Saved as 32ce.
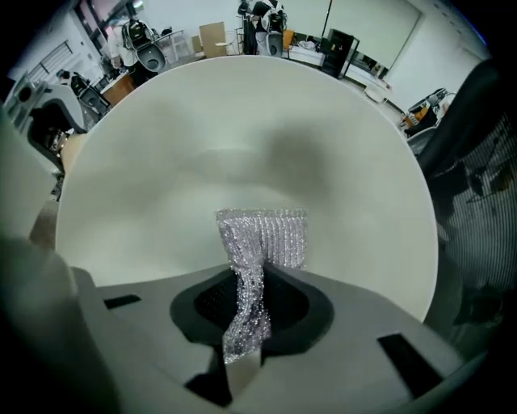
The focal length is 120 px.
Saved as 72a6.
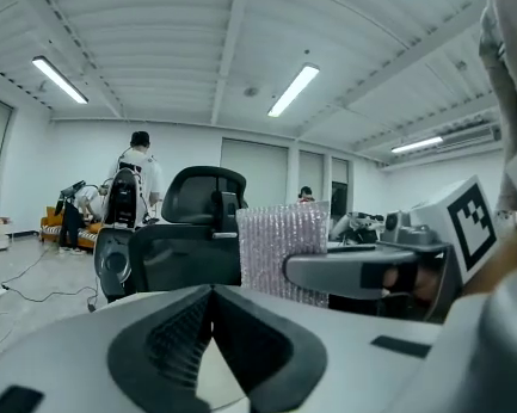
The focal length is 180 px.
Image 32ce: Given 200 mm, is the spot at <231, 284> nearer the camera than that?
Yes
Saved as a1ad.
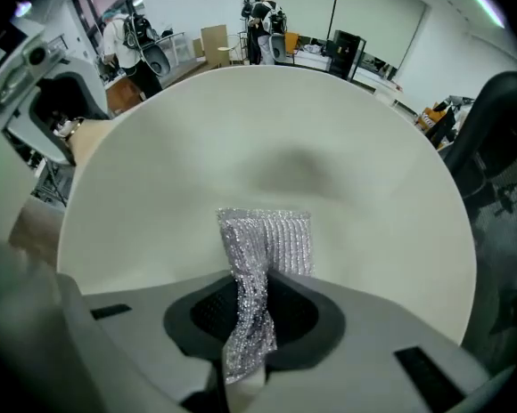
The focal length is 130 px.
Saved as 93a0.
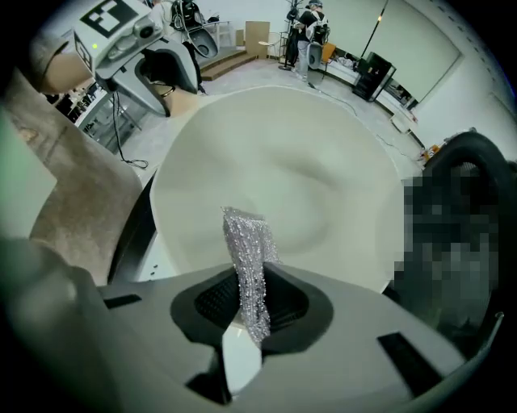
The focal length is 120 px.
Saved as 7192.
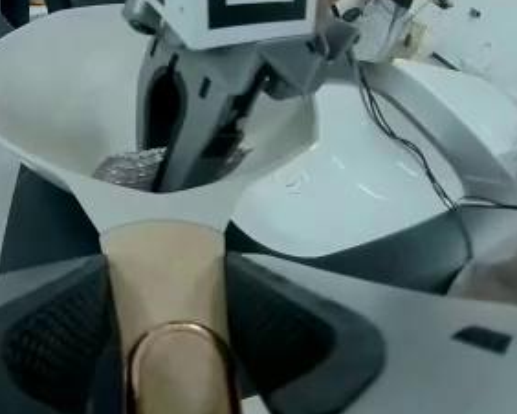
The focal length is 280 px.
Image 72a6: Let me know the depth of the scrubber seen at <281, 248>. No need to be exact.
162 mm
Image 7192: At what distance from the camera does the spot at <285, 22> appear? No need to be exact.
98 mm
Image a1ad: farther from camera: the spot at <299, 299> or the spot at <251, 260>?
The spot at <251, 260>
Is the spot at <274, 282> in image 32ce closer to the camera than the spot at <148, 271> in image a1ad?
Yes
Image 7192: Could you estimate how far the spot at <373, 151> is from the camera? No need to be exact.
457 mm
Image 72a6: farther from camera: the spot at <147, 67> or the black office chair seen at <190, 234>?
The spot at <147, 67>
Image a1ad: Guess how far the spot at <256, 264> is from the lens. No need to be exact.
99 mm
